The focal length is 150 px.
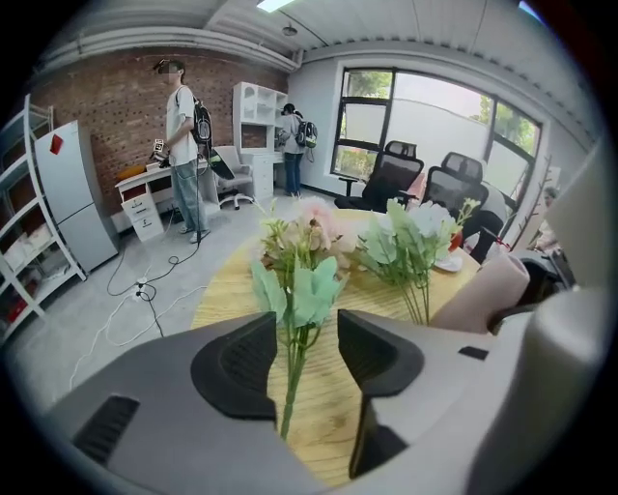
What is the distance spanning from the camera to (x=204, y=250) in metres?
1.224

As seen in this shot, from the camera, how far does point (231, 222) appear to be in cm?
167.4

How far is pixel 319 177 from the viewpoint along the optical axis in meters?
2.789

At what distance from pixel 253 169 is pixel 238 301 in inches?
89.39

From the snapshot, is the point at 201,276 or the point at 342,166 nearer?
the point at 201,276

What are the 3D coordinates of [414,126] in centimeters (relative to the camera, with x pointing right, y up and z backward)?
(170.4, 187.5, -162.5)

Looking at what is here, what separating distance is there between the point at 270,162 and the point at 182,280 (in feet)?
6.783

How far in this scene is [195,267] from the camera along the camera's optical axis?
1.047 m

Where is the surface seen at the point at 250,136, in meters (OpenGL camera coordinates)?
(-1.035, 1.933, -2.189)

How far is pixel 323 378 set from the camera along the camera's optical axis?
0.345 feet

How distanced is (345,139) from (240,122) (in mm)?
1870

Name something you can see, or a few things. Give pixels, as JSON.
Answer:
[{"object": "green stem", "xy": [290, 387]}]

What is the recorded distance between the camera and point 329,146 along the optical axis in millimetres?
2438

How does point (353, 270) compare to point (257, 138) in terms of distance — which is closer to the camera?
point (353, 270)

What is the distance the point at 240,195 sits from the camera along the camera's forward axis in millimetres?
2097

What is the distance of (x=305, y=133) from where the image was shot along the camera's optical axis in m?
1.972

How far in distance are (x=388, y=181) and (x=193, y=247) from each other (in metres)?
2.034

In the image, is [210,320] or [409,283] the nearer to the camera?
[210,320]
